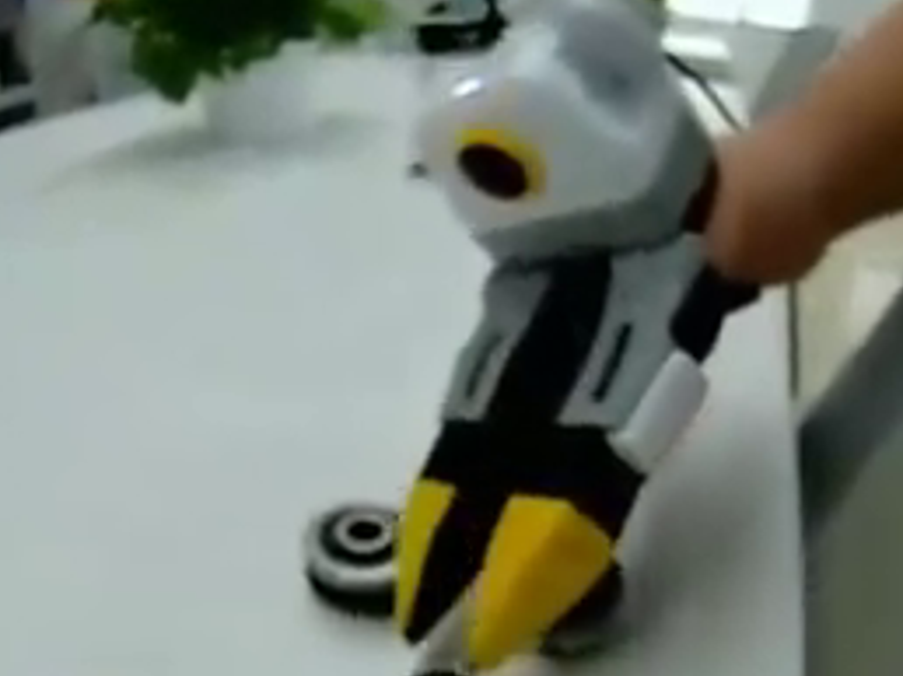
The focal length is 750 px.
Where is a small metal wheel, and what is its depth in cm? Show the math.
Position in the image: (355, 537)
Edge pixels: (351, 506), (351, 614)
Apparent size = 614 − 506 = 108 px
Actual size ≈ 3.7 cm
Distance from the camera = focal length × actual size ÷ apparent size = 750 × 3.7 ÷ 108 = 25.7 cm
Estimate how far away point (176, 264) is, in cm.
52.1
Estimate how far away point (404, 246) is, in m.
0.55
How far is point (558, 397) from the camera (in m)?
0.25
